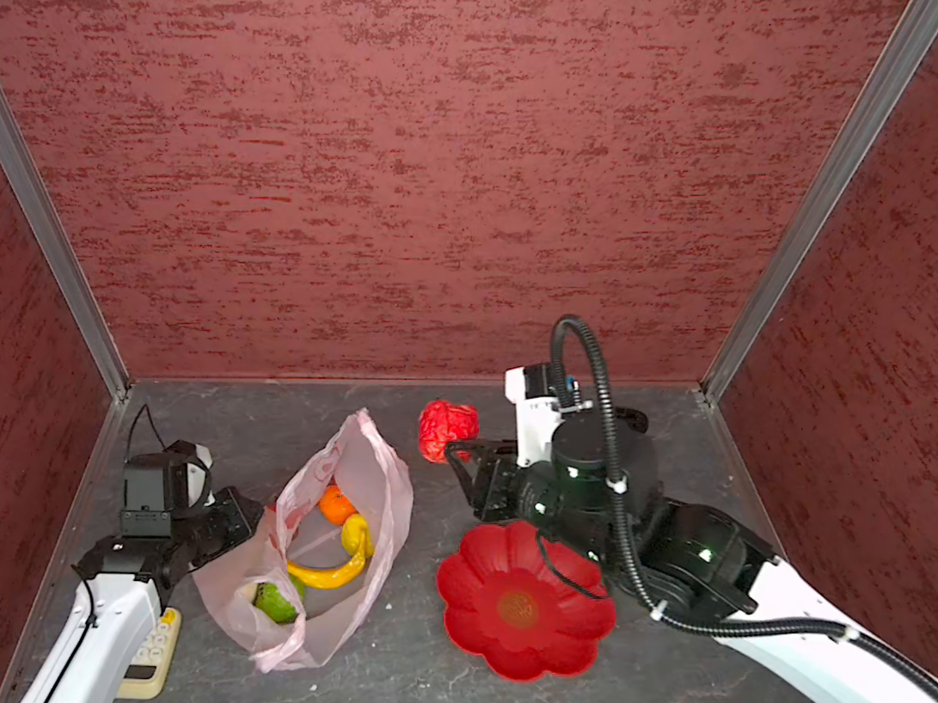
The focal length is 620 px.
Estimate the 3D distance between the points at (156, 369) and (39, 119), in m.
0.484
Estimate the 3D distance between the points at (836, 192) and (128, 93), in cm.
104.1
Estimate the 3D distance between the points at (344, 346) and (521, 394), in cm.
68.8
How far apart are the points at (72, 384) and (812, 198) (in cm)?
125.3
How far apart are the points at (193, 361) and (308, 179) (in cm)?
46.3
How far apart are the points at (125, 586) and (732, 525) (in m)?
0.499
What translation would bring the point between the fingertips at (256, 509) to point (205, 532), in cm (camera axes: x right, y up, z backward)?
-2.8, -1.2, 13.9
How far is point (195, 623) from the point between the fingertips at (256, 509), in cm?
21.9
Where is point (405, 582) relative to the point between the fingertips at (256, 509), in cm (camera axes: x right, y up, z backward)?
20.5, -12.7, -12.3
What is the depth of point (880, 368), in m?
0.860
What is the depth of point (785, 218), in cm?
100.1
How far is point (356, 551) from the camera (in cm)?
93.6
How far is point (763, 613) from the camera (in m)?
0.426
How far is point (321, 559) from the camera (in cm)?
97.6
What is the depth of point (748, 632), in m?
0.438
